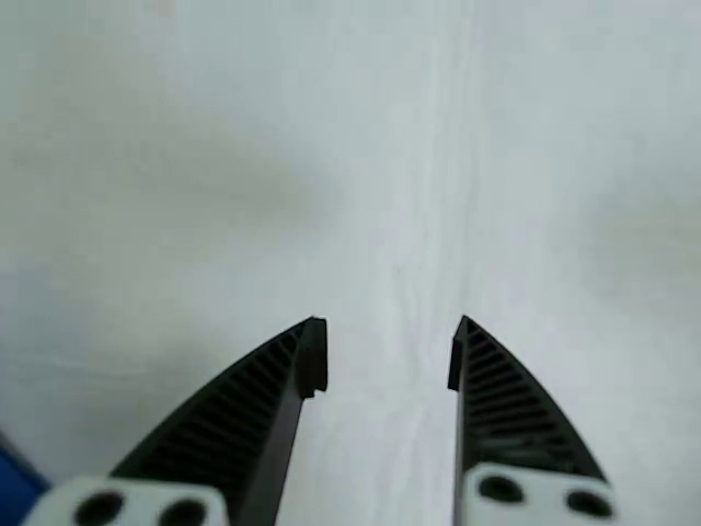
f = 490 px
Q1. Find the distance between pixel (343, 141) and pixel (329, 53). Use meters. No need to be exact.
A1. 0.03 meters

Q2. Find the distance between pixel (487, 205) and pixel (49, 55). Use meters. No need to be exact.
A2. 0.18 meters

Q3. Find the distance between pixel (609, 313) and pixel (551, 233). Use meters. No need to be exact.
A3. 0.04 meters

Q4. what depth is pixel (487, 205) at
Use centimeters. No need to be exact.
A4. 18 centimeters

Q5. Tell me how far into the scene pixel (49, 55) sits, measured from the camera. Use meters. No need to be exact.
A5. 0.19 meters

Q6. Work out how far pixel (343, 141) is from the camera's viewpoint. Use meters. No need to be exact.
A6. 0.19 meters

